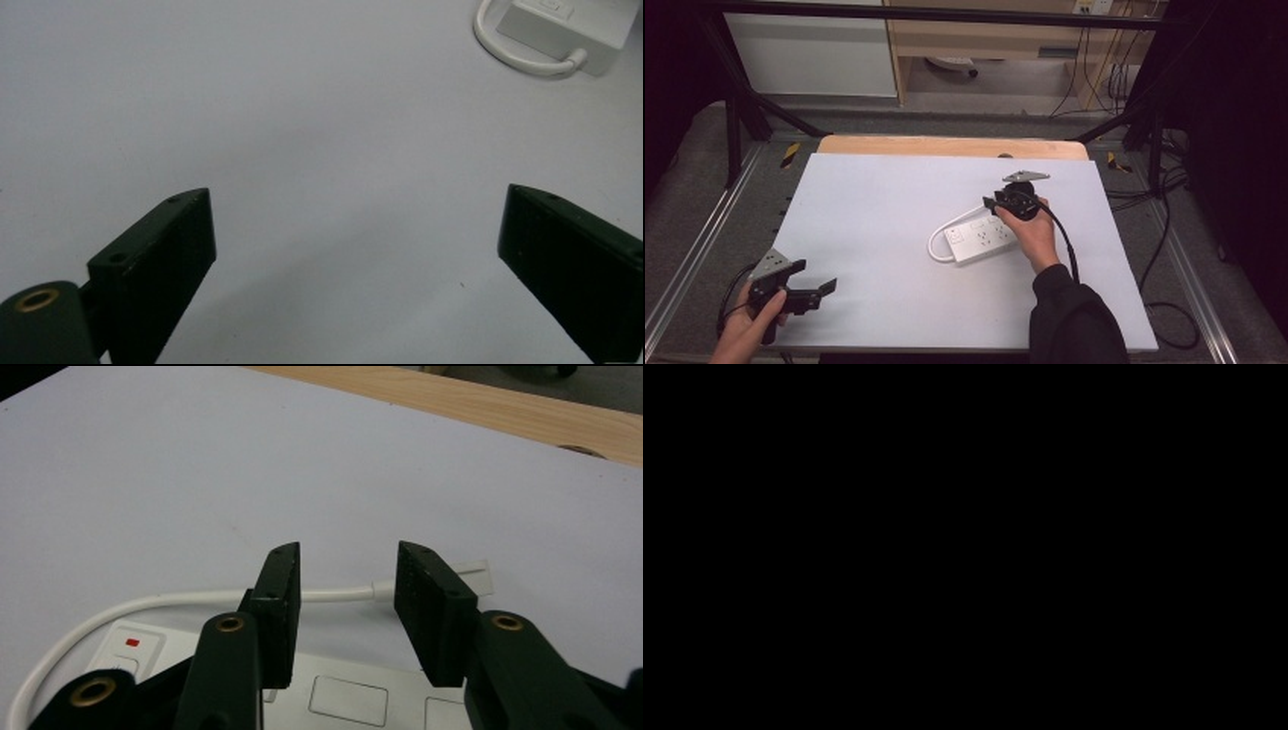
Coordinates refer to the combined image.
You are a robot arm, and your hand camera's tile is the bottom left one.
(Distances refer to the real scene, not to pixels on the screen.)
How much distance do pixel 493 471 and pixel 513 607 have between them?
0.10 meters

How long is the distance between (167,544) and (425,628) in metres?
0.19

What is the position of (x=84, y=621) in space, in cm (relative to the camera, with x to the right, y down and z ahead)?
(-13.9, 4.3, 19.2)

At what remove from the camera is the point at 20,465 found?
29.6 cm

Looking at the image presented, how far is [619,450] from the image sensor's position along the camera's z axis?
0.828 ft

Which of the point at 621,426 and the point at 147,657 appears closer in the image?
the point at 147,657

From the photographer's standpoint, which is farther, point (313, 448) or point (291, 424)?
point (291, 424)

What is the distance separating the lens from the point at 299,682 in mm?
135

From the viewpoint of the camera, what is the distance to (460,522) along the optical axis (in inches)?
8.00

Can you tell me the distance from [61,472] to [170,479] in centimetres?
10.8

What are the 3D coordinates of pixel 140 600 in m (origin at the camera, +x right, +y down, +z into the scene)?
(-0.103, 0.030, 0.187)

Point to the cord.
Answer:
(188,597)

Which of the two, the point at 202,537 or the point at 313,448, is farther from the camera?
the point at 313,448

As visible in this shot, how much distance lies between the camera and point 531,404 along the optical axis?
29.7cm

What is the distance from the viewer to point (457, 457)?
0.24 meters

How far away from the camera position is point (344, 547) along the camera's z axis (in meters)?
0.20

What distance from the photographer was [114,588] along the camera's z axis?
0.20m

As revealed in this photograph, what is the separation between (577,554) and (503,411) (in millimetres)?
172
